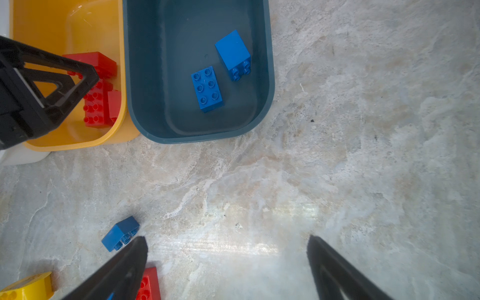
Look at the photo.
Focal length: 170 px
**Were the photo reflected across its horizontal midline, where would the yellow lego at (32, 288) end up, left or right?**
Left

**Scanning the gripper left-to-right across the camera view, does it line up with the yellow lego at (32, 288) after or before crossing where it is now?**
Before

